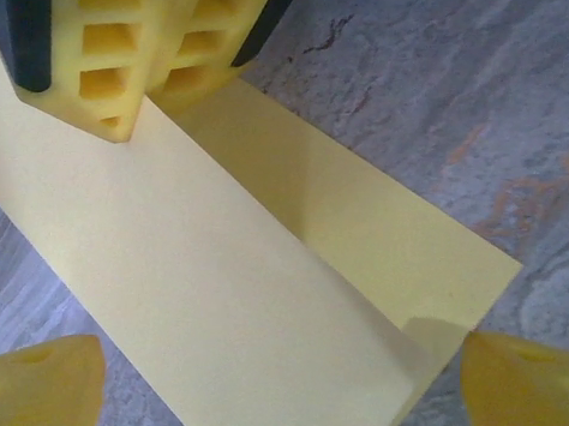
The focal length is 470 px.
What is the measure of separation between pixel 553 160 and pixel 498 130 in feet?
0.043

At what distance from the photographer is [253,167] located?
0.124 metres

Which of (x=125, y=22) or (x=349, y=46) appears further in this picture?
(x=349, y=46)

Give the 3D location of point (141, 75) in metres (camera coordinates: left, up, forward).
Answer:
(0.029, 0.028, 0.093)

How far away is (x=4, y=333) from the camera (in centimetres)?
18.5

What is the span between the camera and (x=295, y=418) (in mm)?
125

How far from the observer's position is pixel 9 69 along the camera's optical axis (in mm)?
77

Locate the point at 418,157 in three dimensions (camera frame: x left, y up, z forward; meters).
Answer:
(-0.033, 0.014, 0.116)

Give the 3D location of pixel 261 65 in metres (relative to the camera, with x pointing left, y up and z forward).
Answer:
(0.007, 0.044, 0.137)

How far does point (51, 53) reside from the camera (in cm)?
7.5

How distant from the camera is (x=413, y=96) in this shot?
0.117 metres

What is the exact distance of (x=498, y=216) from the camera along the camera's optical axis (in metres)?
0.107

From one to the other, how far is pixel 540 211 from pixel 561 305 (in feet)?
0.066

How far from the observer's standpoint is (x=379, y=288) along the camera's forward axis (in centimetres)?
10.8

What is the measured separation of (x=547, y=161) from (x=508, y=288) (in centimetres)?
2.9

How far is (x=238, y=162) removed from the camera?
0.409 ft

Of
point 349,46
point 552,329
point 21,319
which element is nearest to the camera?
point 552,329

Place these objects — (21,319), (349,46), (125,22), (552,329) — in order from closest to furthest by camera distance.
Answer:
(125,22) < (552,329) < (349,46) < (21,319)

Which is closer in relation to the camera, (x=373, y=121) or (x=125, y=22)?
(x=125, y=22)

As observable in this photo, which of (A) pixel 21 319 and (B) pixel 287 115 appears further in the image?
(A) pixel 21 319

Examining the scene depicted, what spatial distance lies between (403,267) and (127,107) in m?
0.072

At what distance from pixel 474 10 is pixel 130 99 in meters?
0.083

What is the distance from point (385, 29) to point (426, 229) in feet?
0.174
